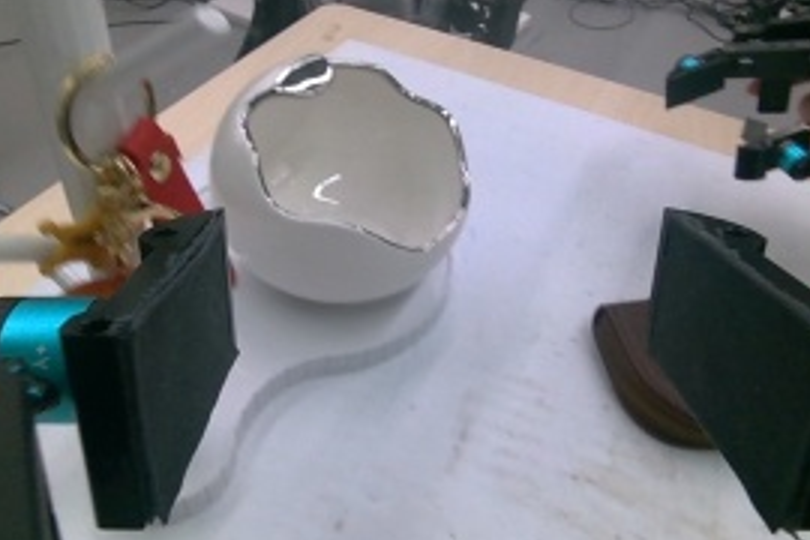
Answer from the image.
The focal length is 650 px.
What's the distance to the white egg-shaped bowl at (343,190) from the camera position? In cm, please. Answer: 37.6 centimeters.
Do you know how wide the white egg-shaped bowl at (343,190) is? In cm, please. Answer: 13.3 centimeters.
